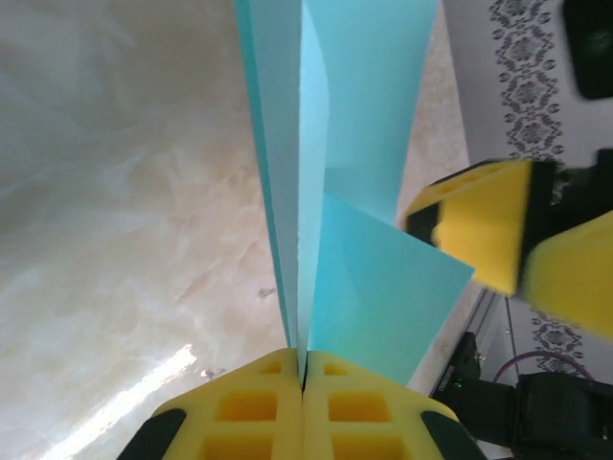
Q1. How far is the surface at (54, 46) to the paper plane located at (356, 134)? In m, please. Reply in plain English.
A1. That's roughly 0.13 metres.

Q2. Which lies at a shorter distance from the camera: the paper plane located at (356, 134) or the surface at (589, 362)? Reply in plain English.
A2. That's the paper plane located at (356, 134).

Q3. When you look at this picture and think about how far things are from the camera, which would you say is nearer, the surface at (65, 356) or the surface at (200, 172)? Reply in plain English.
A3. It looks like the surface at (65, 356) is nearer.

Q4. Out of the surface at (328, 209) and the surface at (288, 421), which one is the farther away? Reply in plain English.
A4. Looks like the surface at (328, 209).

